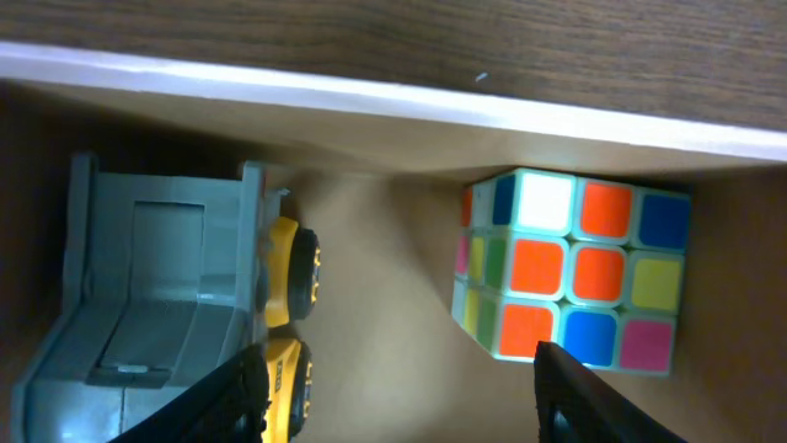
The colour cube at <572, 250> to the left of the fingertips? Answer yes or no.
No
With a reach of 3.3 centimeters from the fingertips, would the gripper be unable to touch the puzzle cube at <646, 345> without moving the arm? Answer yes or no.
Yes
For moving the colour cube at <572, 250> to the puzzle cube at <646, 345>, state the direction in the image: up or down.
down
